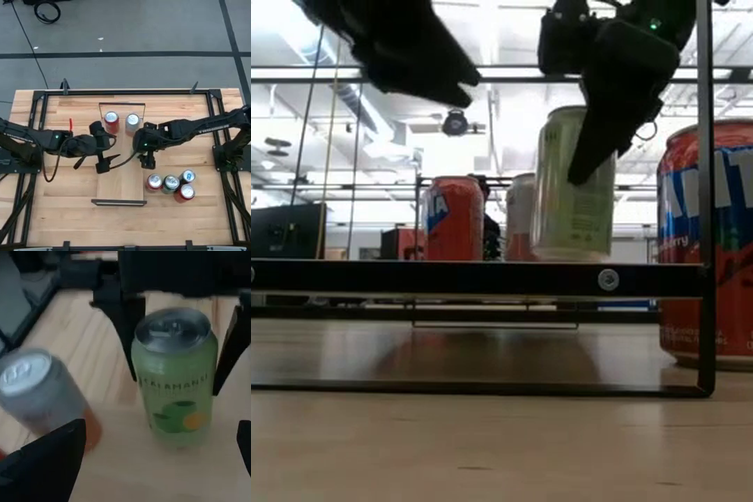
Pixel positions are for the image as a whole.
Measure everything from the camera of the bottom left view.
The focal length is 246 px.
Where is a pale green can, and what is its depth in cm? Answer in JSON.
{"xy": [174, 381], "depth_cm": 17.0}
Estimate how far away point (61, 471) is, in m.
0.080
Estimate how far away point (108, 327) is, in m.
0.490
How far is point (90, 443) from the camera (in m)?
0.279
